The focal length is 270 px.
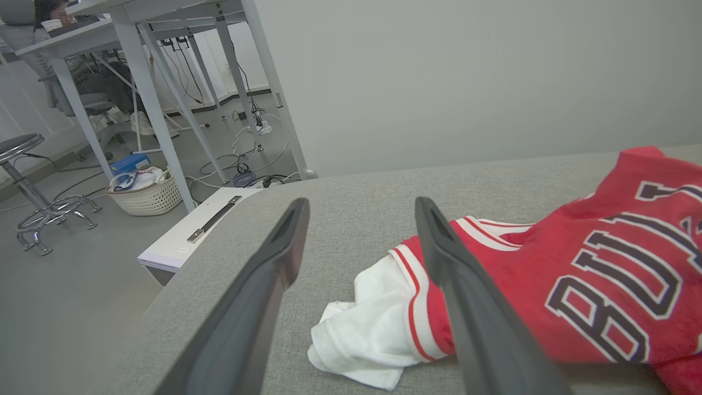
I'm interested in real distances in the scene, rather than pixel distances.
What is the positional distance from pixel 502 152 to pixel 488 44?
0.804 ft

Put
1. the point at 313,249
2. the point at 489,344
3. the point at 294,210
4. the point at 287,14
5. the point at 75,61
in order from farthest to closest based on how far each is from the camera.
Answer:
the point at 75,61
the point at 287,14
the point at 313,249
the point at 294,210
the point at 489,344

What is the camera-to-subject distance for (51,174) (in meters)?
2.13

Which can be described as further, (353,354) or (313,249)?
(313,249)

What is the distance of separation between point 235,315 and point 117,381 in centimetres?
29.6

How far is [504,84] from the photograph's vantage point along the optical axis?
53.7 cm

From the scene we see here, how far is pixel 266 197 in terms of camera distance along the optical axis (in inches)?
17.80

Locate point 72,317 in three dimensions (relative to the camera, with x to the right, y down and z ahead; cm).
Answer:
(-90.6, 42.1, 81.6)

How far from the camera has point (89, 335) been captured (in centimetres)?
74.8

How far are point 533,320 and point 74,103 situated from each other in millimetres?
1810

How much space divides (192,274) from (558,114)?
2.388ft

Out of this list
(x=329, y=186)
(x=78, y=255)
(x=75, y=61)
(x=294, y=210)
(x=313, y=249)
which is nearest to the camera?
(x=294, y=210)

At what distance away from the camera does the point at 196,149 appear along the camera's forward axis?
75.04 inches

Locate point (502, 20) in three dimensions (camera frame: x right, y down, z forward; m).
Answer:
(0.276, -0.308, 0.473)

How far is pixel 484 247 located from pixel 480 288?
202 millimetres

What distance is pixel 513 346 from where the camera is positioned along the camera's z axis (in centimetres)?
5.3

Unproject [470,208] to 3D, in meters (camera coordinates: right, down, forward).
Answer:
(0.139, 0.023, 0.307)

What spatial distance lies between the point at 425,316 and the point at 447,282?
11.8 cm

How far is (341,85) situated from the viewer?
1.945ft

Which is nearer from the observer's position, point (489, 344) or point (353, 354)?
point (489, 344)

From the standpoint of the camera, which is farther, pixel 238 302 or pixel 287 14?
pixel 287 14

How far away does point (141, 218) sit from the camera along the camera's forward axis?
1258 millimetres

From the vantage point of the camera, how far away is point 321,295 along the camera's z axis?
254 mm
